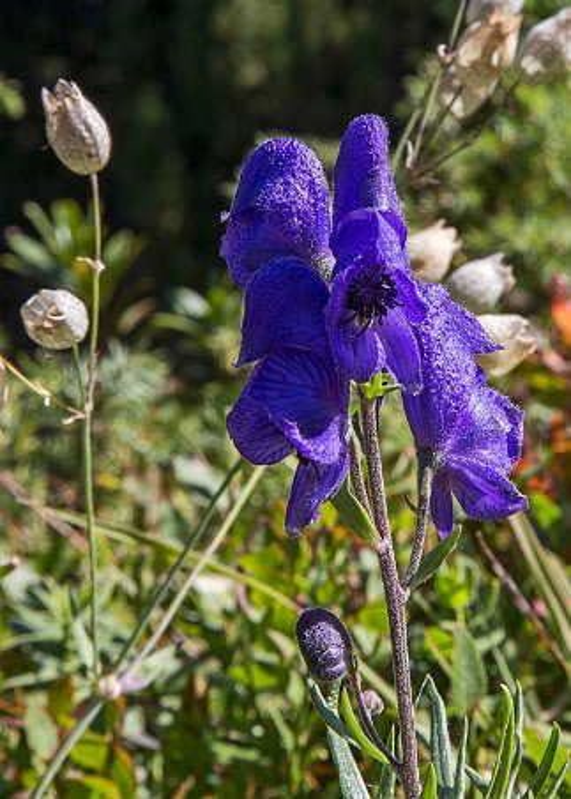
If you measured straight from the surface at 62,138 to the surface at 281,214 with a ruler, what would you get, in m? No need to be exact.
Answer: 0.07
The flower cluster vs the surface at 62,138, which is nearer the lens?
Answer: flower cluster
Is the separation between the dewy purple petal @ 278,209 and the camera under 0.2 meters?
Answer: No.
What's the spatial distance between the surface at 336,469 and the dewy purple petal @ 278,209, in m? No need to be exact.
Answer: 0.04
Can you tell how far the surface at 281,214 is from the camera, in m? No need to be exact.
Answer: 0.28
Depth estimate for the surface at 262,301, please. Give it in m. No need to be exact.
Answer: 0.27
How far back from the lens is the surface at 336,469, in m? No need to be exact.
Answer: 0.26
